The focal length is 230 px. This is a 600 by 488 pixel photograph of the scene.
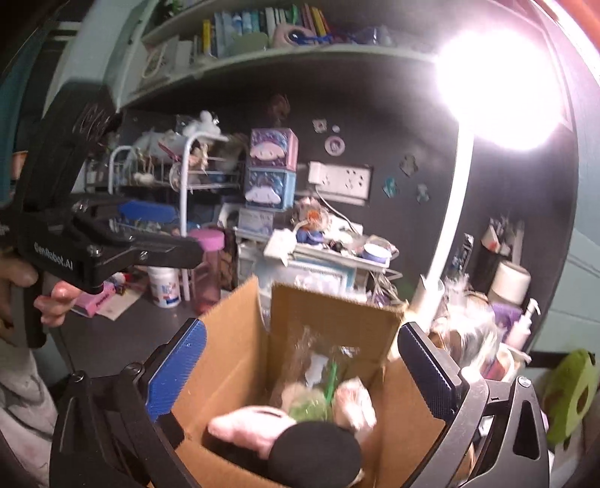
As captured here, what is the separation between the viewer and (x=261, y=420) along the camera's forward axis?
14.6 centimetres

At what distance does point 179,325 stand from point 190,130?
16.48 inches

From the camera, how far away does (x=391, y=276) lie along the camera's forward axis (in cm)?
55.5

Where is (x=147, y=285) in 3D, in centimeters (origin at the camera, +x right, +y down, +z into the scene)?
(-37.1, 7.2, 47.2)

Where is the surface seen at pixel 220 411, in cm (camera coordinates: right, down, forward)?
(-7.5, 14.8, 17.4)

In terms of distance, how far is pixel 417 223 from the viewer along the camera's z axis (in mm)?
512

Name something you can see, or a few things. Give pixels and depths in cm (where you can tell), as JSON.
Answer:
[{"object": "wire rack", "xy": [180, 176]}, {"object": "shelf", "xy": [280, 56]}, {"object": "lamp", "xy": [443, 241], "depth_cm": 36.2}, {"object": "desk", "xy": [124, 338], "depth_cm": 31.5}, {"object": "jar", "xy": [164, 286], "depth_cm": 41.8}, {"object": "box", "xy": [319, 360], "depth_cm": 21.9}]

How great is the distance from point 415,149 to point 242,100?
1.618 feet

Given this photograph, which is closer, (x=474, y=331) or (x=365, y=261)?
(x=474, y=331)

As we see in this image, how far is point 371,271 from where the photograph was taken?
40.0 cm

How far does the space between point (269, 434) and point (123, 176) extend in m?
0.68

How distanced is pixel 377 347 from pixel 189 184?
44.8 centimetres

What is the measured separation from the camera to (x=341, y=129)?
51.4cm

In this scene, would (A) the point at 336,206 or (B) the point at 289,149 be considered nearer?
(B) the point at 289,149

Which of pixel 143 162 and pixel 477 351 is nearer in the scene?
pixel 477 351

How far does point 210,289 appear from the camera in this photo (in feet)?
1.38

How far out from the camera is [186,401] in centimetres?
13.1

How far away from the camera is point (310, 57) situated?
0.29 m
